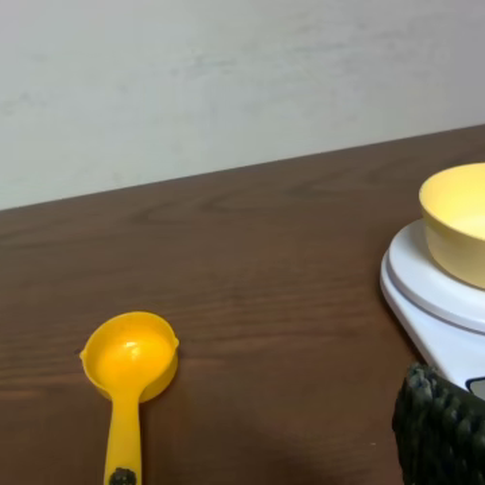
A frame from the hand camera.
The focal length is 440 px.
Which half of the photo should I crop off to remove the scoop @ (130,359), left or right?
left
Suppose a sheet of paper hides the photo's left half. Would most of the scoop @ (130,359) be hidden?
yes
